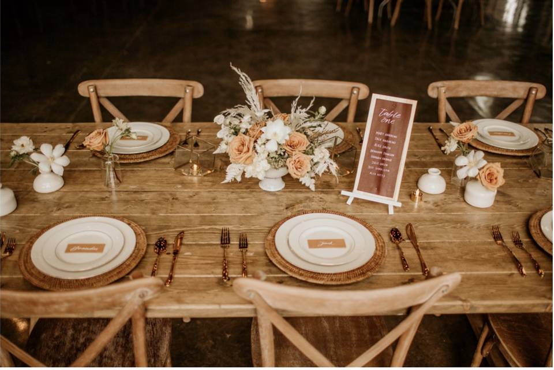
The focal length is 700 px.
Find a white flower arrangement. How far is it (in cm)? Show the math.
Position in the image: (272, 139)
Opposite edges: (213, 121), (336, 163)
Span in pixels = sqrt((336 - 213)**2 + (163 - 121)**2) = 130 px
Real span ~ 37.5 cm
Distance from the camera = focal length * real span / span in pixels = 700 * 37.5 / 130 = 201.9 cm
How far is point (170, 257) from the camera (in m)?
1.860
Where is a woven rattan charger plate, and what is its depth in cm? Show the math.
Position in the image: (80, 282)
Opposite edges: (21, 272), (145, 251)
Span in pixels = sqrt((145 - 21)**2 + (272 - 251)**2) = 126 px
Real span ~ 31.7 cm
Distance from the camera = focal length * real span / span in pixels = 700 * 31.7 / 126 = 176.1 cm
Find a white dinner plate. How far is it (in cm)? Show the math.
Position in the image: (89, 272)
Opposite edges: (32, 258), (135, 240)
Span in pixels = sqrt((135 - 32)**2 + (258 - 240)**2) = 105 px
Real span ~ 27.7 cm
Distance from the camera = focal length * real span / span in pixels = 700 * 27.7 / 105 = 184.7 cm
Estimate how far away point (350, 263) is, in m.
1.818
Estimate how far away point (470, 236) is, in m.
1.944
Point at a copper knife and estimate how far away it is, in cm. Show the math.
Position in the image: (175, 256)
Opposite edges: (168, 286), (181, 231)
Span in pixels = sqrt((181 - 168)**2 + (286 - 231)**2) = 57 px
Real span ~ 15.3 cm
Distance from the camera = focal length * real span / span in pixels = 700 * 15.3 / 57 = 187.9 cm
